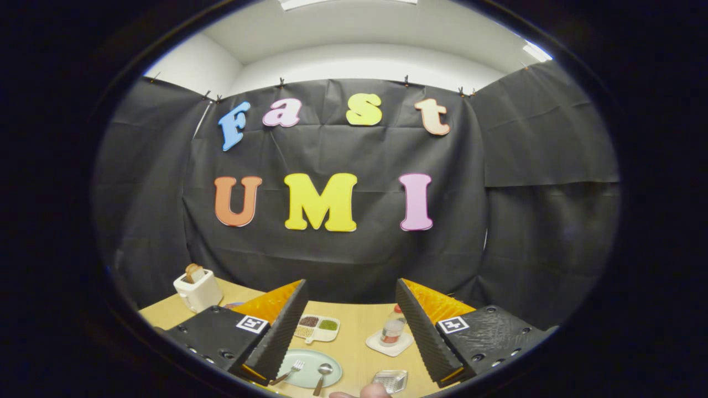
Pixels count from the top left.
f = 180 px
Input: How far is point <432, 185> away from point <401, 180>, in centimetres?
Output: 16.4 cm
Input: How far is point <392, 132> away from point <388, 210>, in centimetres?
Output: 46.9 cm
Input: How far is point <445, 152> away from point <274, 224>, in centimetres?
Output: 97.6 cm
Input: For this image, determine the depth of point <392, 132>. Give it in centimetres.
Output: 86.8 cm
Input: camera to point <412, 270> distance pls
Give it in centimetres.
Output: 80.4 cm
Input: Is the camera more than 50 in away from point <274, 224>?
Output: no
